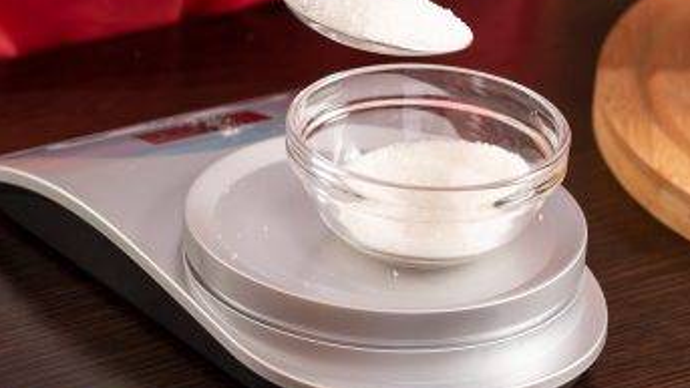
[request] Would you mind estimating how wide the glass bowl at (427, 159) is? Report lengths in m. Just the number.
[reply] 0.087
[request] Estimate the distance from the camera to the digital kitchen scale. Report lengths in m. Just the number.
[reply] 1.183
